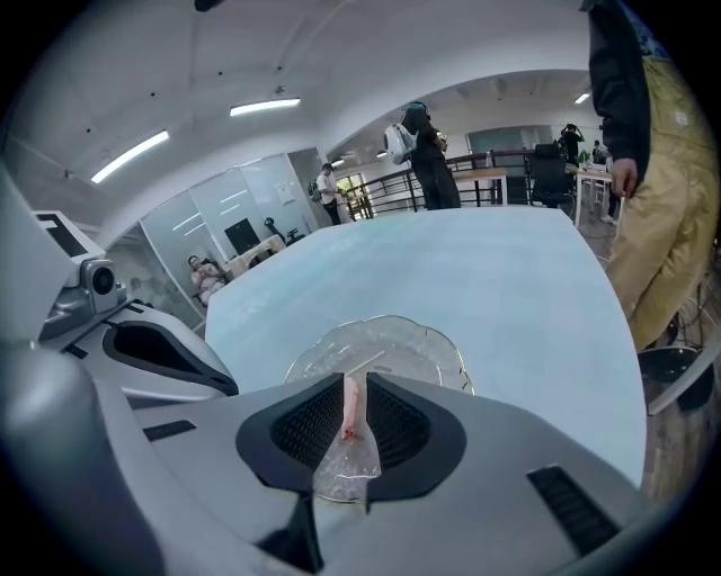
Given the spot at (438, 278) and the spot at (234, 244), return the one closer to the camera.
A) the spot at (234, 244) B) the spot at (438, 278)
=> B
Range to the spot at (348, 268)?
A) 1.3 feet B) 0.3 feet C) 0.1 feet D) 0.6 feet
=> A
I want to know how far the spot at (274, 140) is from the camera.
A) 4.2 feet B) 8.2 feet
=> B
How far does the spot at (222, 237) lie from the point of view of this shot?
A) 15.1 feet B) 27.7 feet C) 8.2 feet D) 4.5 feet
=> C
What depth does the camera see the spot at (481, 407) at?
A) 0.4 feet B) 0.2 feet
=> B
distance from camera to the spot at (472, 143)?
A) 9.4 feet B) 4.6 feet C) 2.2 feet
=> A
